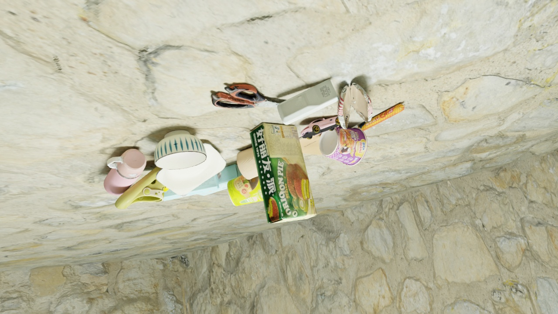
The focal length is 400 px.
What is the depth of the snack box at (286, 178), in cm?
98.8
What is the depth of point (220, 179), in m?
1.269
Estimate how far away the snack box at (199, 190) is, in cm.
119.3
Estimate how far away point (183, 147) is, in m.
0.884
